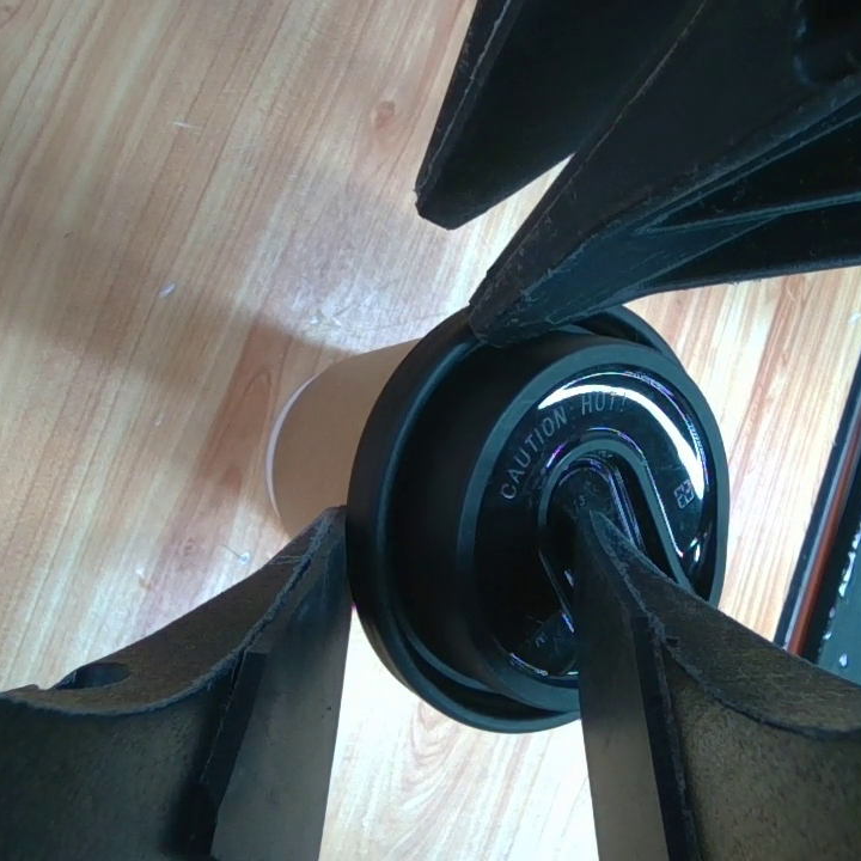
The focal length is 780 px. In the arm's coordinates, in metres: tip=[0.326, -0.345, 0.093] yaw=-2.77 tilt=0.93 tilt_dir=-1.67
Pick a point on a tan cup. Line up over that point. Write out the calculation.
Tan cup: at (315, 440)
Where the gripper would land: (462, 536)
Error right in the image ~ -0.011 m
Error up in the image ~ 0.015 m
Image right, in the arm's axes = (cos(yaw), sin(yaw)) = (cos(-2.77), sin(-2.77)) = (-0.932, -0.363)
Image up, in the arm's axes = (-sin(yaw), cos(yaw)) = (0.363, -0.932)
Move = error right * image right + error up * image up = -0.011 * (-0.932, -0.363) + 0.015 * (0.363, -0.932) = (0.016, -0.010) m
New position = tip + move = (0.326, -0.345) + (0.016, -0.010) = (0.342, -0.355) m
Distance to move = sqrt(0.016**2 + (-0.010)**2) = 0.019 m
Lined up to begin with (within 0.02 m)? 0.019 < 0.02, so yes
